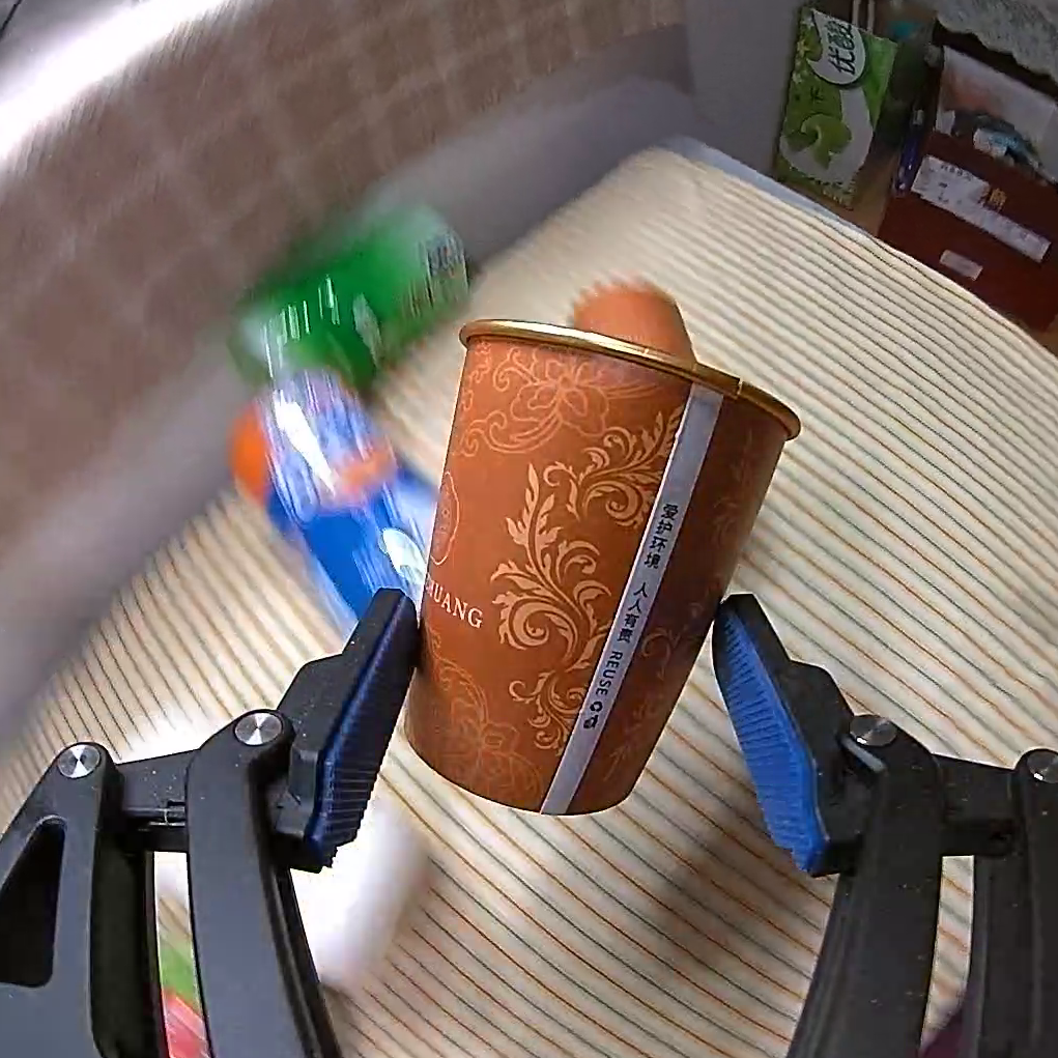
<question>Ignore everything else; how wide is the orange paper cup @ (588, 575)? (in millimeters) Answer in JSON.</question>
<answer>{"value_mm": 50}</answer>
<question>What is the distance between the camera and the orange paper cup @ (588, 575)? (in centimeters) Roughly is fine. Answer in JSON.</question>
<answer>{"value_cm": 9}</answer>
